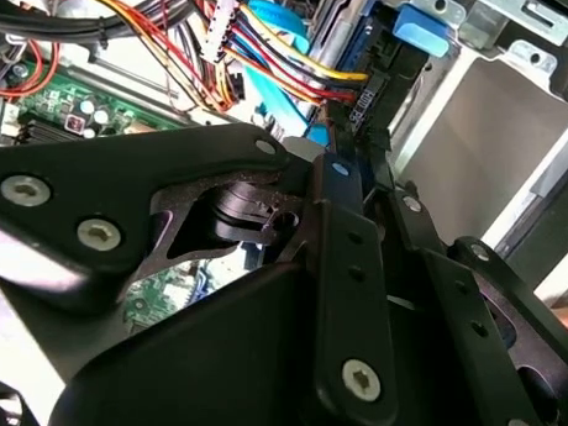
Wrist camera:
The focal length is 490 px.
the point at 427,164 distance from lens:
12 in
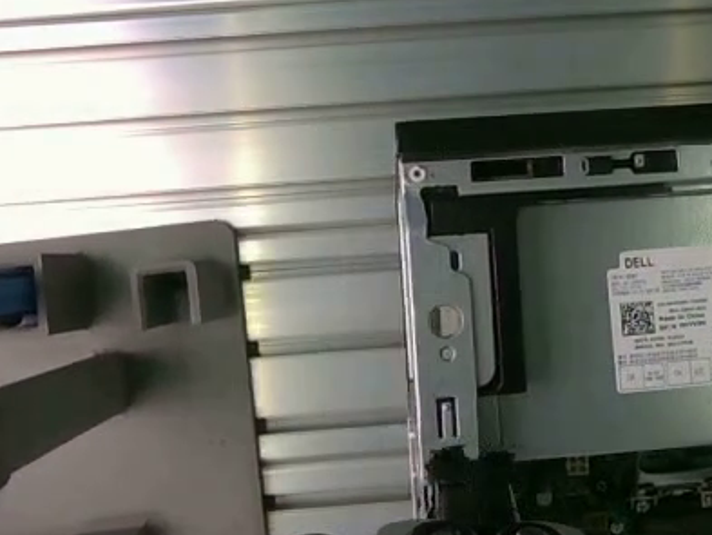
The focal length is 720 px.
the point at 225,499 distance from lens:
15 in
